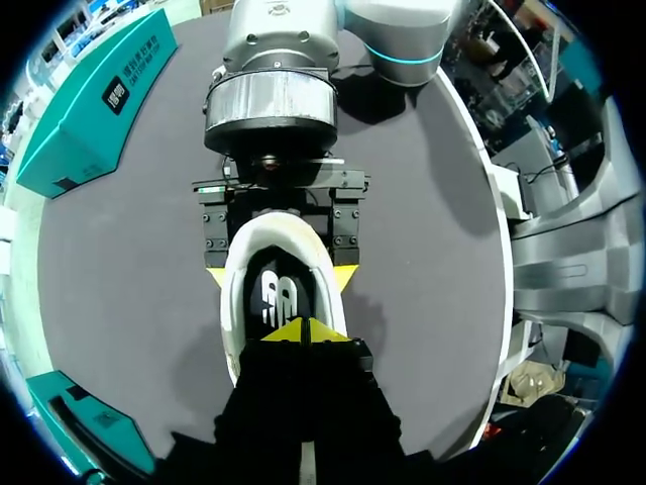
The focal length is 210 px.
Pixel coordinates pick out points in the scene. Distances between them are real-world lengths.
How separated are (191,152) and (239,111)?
210 millimetres

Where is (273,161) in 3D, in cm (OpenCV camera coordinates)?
(-2.1, -3.9, 9.8)

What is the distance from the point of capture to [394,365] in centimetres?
20.7

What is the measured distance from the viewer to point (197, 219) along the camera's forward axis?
0.211m

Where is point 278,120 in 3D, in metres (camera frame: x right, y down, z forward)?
(-0.015, -0.047, 0.072)

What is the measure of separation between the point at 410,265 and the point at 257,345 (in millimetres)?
198

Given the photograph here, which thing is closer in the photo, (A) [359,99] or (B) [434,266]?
(B) [434,266]

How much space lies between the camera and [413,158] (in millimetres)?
255

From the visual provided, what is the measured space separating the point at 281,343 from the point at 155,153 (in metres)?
0.298

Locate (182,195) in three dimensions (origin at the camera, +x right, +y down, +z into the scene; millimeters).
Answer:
(-158, -55, 213)

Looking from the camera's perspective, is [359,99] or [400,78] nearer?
[400,78]

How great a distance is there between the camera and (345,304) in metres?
0.214

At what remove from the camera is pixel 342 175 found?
0.470 feet

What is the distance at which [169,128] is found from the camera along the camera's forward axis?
0.225m

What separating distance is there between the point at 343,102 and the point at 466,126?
0.832ft

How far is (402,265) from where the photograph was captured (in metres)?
0.228

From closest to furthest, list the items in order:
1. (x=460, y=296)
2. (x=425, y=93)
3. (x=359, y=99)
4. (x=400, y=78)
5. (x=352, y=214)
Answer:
(x=352, y=214) < (x=400, y=78) < (x=460, y=296) < (x=359, y=99) < (x=425, y=93)

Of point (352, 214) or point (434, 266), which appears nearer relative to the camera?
point (352, 214)

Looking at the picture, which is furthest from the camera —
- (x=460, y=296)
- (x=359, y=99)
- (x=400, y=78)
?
(x=359, y=99)

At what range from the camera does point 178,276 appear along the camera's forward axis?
19.8 centimetres

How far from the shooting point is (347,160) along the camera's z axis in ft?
0.793

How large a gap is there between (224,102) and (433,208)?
0.259 meters

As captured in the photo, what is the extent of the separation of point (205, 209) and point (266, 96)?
111 millimetres
